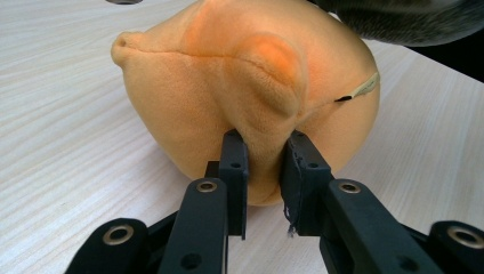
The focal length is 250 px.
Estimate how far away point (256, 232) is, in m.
0.149
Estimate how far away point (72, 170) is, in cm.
15.5
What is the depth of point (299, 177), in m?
0.076
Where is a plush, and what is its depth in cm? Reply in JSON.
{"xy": [256, 66], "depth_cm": 7.8}
